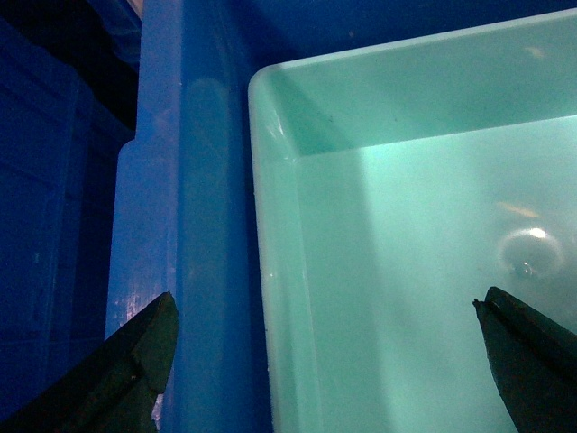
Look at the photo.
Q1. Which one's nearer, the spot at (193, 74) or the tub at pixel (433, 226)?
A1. The spot at (193, 74) is closer to the camera.

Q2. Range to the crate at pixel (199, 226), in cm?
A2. I'd estimate 12.4 centimeters.

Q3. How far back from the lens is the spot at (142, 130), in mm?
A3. The camera is 141 millimeters from the spot at (142, 130).

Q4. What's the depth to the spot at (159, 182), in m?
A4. I'd estimate 0.124 meters.

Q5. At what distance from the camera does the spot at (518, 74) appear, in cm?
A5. Approximately 19.5 centimeters.

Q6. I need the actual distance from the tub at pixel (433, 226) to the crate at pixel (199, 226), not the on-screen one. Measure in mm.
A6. It comes to 166 millimeters.

